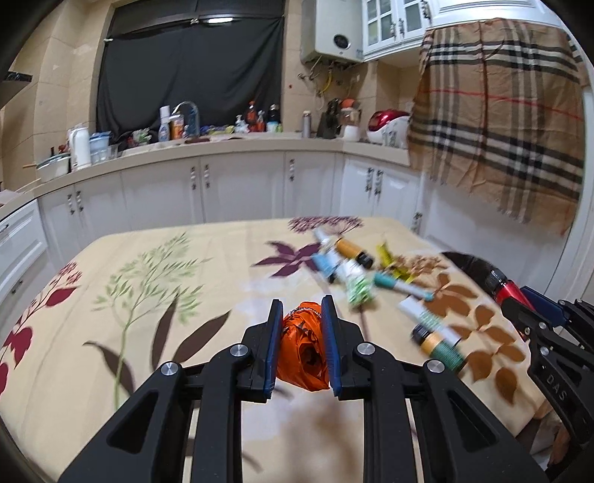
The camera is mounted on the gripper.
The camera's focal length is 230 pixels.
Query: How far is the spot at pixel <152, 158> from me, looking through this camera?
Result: 89.5 centimeters
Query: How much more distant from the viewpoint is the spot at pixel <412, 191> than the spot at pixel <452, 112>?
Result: 30.3 centimeters
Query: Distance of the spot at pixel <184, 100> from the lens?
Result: 127.3 centimeters
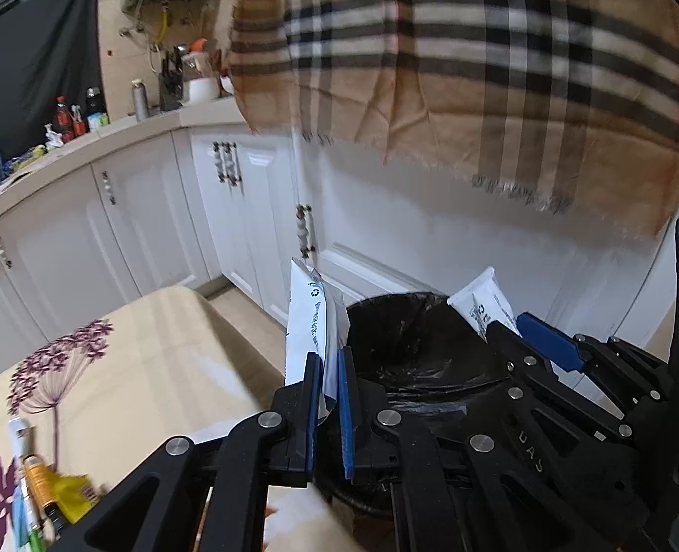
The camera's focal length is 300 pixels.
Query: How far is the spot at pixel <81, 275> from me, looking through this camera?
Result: 72.5 centimeters
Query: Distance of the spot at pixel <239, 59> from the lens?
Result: 34.7 centimeters
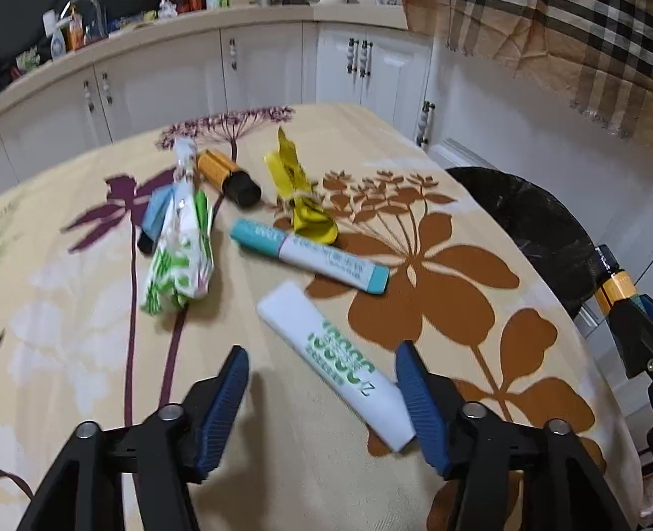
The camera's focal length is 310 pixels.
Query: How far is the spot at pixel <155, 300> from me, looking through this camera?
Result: 12.9 centimeters
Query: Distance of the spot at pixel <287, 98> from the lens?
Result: 103.9 centimeters
